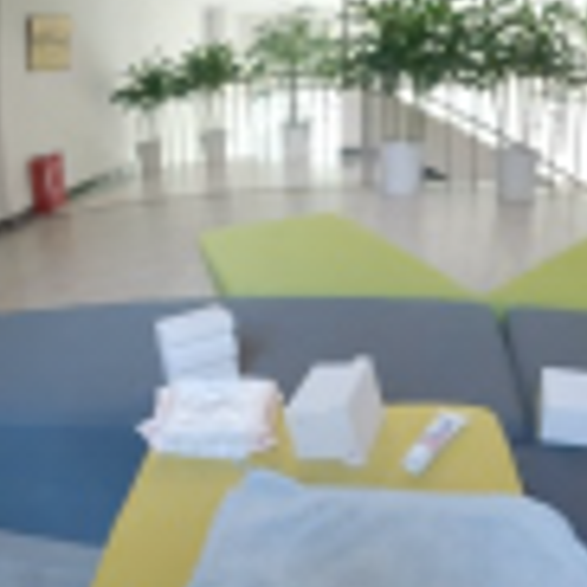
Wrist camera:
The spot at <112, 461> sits 86.5 centimeters from the camera.
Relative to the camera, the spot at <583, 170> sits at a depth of 481.8 centimeters.
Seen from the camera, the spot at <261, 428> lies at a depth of 60.6 centimeters.
